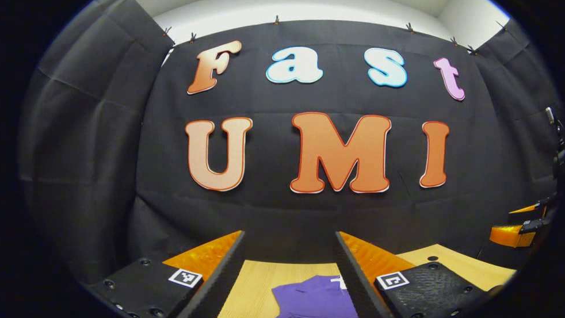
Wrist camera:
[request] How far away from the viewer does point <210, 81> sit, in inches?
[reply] It's 32.6 inches away.
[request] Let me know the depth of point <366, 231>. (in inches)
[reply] Around 26.4 inches.
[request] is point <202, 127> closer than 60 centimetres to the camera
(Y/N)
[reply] N
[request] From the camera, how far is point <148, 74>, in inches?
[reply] 32.0 inches, roughly.
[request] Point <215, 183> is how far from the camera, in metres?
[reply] Its depth is about 0.772 metres.
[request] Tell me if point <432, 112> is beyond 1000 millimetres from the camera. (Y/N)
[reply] N
